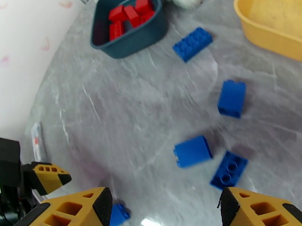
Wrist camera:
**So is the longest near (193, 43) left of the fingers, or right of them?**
right

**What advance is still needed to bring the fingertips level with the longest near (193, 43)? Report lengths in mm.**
243

